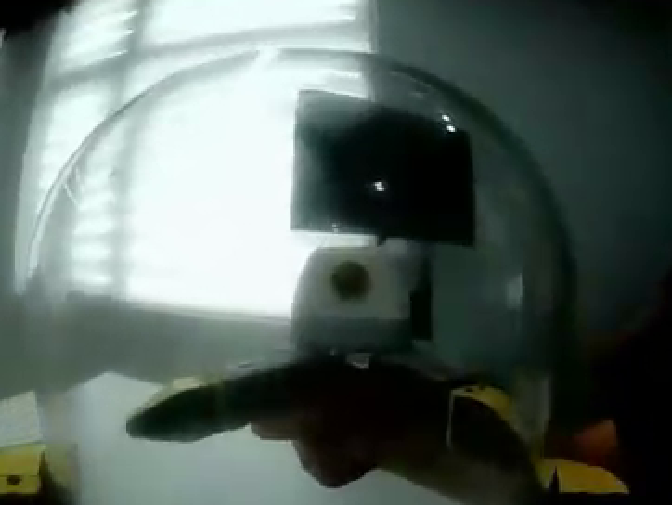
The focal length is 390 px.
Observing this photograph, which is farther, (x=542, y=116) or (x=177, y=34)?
(x=177, y=34)

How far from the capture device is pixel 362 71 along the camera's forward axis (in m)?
1.423

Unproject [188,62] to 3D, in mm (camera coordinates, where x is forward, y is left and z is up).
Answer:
(1550, 643, 882)

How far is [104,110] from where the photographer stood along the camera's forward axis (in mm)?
1571

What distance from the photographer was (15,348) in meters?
1.469

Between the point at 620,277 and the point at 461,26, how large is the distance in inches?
45.18

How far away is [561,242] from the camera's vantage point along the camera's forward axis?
1240 mm

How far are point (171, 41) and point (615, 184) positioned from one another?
2.000 metres

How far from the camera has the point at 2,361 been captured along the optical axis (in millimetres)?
1468

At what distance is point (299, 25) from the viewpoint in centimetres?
150.2

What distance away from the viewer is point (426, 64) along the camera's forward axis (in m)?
1.393

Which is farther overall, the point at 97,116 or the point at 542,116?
the point at 97,116

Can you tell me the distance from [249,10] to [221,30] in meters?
0.162

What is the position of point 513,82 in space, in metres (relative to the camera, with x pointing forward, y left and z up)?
(1.321, -0.697, 0.669)

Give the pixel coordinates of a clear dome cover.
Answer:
[307, 303]

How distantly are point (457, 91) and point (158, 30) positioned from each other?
56.23 inches

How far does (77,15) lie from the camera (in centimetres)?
167.0
